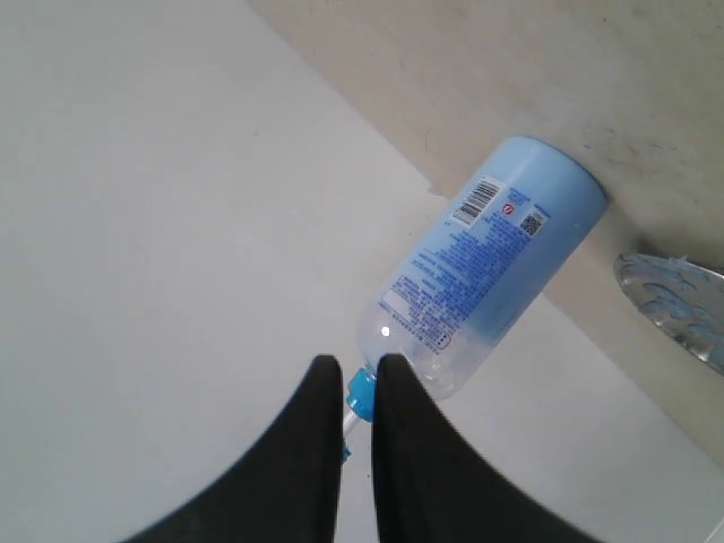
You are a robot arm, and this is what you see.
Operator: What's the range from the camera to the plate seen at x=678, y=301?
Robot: Somewhere near 437 mm.
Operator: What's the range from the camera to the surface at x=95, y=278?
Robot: Somewhere near 582 mm.
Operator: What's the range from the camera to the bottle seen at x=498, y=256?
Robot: Somewhere near 357 mm.
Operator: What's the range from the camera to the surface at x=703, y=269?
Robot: Somewhere near 329 mm.
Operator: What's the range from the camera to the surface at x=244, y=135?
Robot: Somewhere near 614 mm.
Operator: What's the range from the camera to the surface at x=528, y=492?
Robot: Somewhere near 812 mm.
